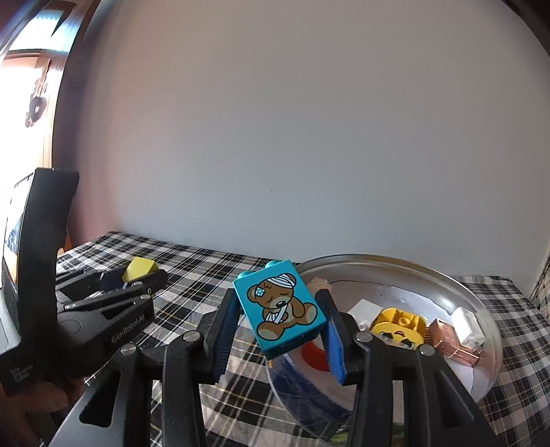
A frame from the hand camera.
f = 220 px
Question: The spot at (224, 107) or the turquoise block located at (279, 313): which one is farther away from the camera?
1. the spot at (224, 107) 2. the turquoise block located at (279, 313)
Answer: 1. the spot at (224, 107)

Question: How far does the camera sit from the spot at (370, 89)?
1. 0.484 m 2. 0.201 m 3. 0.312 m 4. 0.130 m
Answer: 3. 0.312 m

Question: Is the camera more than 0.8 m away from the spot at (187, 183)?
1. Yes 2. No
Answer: 2. No

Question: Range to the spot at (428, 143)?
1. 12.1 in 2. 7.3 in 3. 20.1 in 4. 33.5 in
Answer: 1. 12.1 in

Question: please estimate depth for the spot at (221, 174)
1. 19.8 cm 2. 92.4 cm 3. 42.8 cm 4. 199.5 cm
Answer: 3. 42.8 cm

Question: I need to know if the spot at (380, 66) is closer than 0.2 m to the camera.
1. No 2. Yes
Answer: 1. No

